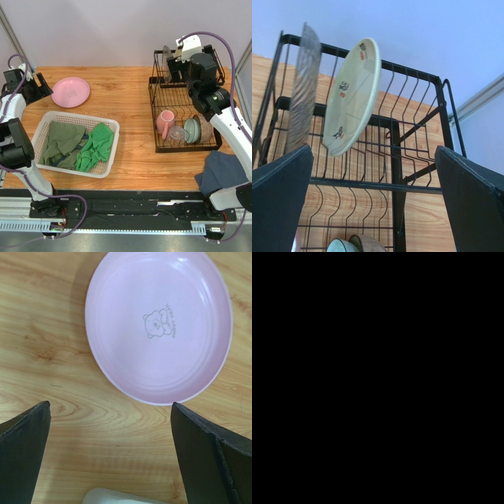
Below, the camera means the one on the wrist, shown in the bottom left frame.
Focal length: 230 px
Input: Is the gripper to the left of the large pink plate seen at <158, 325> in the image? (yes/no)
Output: Yes
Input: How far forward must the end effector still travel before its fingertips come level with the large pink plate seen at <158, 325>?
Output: The approach depth from the fingertips to the large pink plate seen at <158, 325> is about 6.1 inches.
